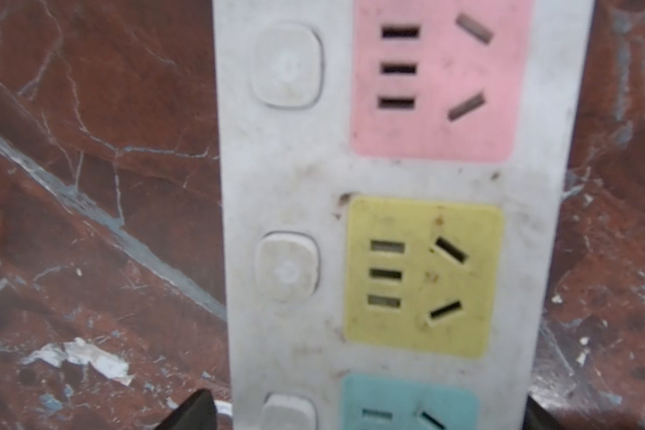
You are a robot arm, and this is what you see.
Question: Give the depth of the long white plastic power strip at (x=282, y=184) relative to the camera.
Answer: 7.3 centimetres

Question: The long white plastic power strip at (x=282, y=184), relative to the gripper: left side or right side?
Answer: left

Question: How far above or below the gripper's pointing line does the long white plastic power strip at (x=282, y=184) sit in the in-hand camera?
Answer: up: 6.4 centimetres

